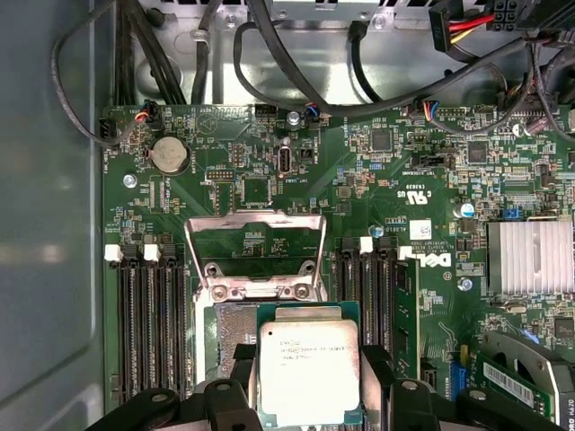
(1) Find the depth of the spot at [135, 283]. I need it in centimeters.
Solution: 19.9 cm or so.
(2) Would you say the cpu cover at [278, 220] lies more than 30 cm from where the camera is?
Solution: no
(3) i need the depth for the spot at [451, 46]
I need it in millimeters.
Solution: That's 182 mm.
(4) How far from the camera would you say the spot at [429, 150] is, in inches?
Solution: Somewhere near 8.3 in.
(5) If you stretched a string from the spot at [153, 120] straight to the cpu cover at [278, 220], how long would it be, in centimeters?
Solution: Estimated: 8.8 cm.
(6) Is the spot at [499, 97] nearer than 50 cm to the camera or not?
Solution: yes
